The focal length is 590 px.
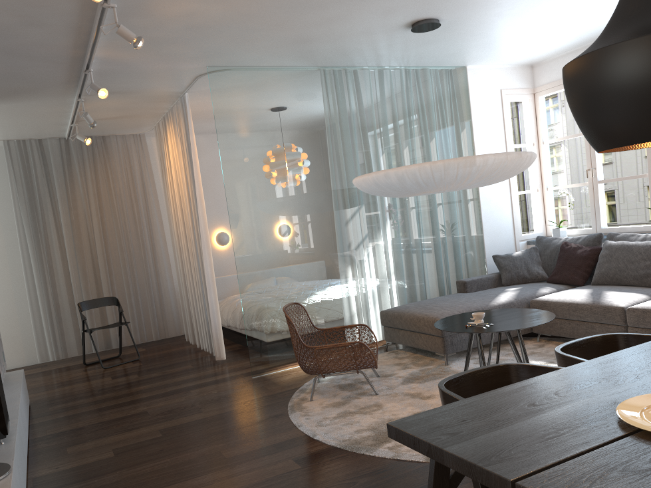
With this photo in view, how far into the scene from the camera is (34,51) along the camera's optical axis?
14.1ft

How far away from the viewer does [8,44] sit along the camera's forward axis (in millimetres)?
4079

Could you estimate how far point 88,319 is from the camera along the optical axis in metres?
7.42

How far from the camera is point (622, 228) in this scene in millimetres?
6065

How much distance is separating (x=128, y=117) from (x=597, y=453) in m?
6.42

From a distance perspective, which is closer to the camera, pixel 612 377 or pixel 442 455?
pixel 442 455

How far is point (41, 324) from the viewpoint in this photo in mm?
7241

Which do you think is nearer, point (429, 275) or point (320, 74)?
point (320, 74)

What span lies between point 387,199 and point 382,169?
303 mm

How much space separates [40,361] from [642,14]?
7.47 m

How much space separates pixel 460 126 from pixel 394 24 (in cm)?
195

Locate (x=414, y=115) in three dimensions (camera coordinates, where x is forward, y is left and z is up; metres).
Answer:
(6.17, -0.92, 1.32)

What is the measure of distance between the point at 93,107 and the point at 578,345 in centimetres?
531

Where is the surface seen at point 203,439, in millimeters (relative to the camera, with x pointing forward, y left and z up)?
(3829, 810, -1302)

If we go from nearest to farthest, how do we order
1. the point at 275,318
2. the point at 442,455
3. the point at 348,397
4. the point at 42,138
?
the point at 442,455
the point at 348,397
the point at 275,318
the point at 42,138

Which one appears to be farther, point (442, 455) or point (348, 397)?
point (348, 397)

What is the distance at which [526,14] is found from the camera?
4975 millimetres

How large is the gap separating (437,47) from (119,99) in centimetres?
312

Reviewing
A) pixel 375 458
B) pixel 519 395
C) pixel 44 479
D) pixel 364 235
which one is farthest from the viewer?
pixel 364 235

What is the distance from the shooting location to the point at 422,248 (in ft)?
20.3

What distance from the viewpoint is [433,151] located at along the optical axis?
6269 millimetres

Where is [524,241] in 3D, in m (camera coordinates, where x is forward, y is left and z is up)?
(6.83, -2.31, 0.03)

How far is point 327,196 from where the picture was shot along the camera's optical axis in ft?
18.7
